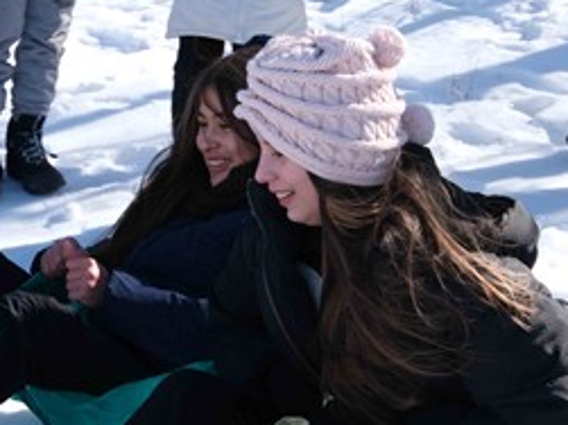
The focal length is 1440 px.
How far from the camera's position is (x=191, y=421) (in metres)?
2.69

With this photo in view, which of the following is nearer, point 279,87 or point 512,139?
point 279,87

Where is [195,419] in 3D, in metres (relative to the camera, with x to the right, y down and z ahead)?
(-0.16, 0.39, 2.70)

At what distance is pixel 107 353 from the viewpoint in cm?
321

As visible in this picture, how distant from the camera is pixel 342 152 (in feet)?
8.44

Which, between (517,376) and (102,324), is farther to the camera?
(102,324)

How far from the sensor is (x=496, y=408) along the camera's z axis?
98.4 inches

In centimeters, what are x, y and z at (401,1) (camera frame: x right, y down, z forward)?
(56, -102, 701)

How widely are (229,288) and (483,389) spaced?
2.14 feet

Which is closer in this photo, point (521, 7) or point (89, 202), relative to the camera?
point (89, 202)

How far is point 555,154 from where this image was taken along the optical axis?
5324 mm

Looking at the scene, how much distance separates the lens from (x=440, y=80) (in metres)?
6.12

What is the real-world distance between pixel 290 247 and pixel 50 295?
2.74 ft

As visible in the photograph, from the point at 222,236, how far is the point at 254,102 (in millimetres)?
698

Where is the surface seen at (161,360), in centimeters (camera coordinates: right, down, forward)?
(-27, 33, 323)

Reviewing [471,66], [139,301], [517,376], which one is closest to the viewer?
[517,376]

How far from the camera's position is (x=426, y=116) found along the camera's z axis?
8.78ft

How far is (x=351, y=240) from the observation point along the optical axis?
2.58 meters

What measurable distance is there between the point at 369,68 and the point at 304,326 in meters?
0.51

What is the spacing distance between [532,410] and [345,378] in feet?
1.14

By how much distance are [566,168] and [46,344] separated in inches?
102

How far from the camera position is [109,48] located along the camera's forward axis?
667 centimetres

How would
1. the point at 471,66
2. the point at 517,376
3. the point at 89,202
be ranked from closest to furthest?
1. the point at 517,376
2. the point at 89,202
3. the point at 471,66
